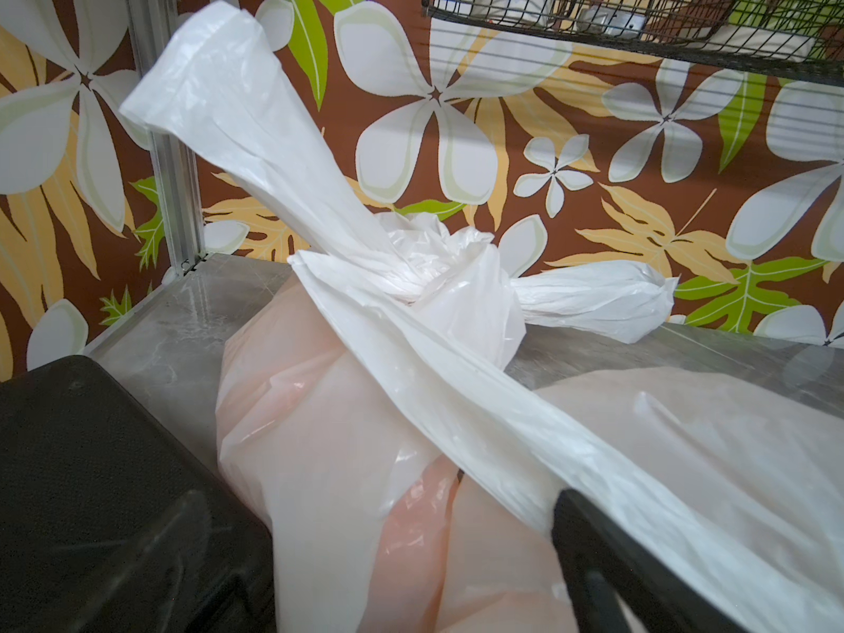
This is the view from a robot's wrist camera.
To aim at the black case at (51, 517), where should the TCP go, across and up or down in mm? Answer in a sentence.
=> Aiming the tool tip at the black case at (51, 517) without moving forward requires 134 mm left and 48 mm down.
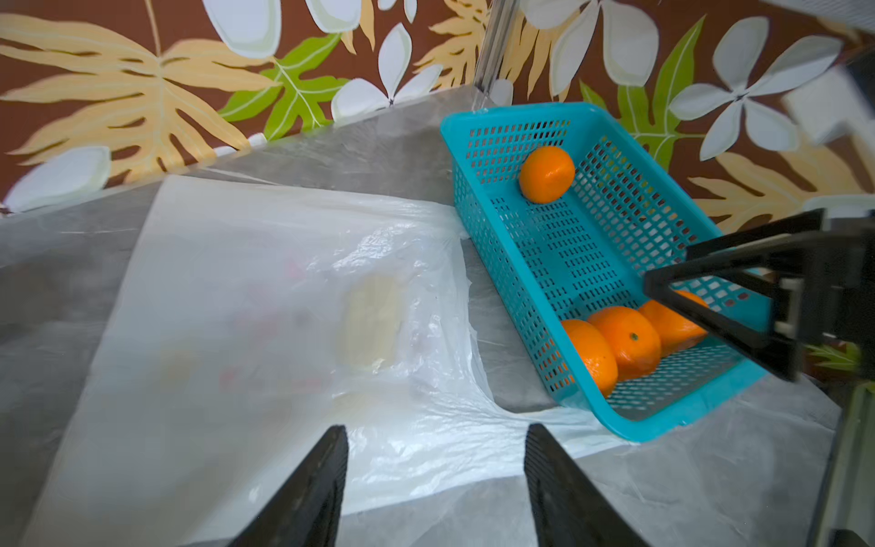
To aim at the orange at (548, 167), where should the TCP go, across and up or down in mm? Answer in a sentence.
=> Aiming the tool tip at the orange at (548, 167) without moving forward requires 153 mm right and 17 mm up.
